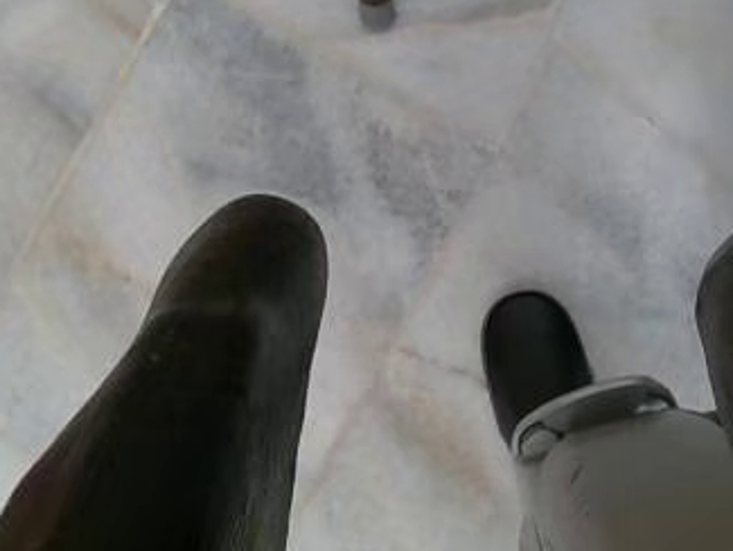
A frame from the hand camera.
lens-to-spot at (420, 23) distance	65.0 cm
Euclidean distance the spot at (41, 202) to the spot at (679, 204)	46.2 cm
the spot at (172, 312) z distance from camera	8.1 cm
farthest of the spot at (269, 242) and the spot at (41, 202)	the spot at (41, 202)
depth at the spot at (434, 213)	65.3 cm
estimated depth of the spot at (679, 204)	62.8 cm
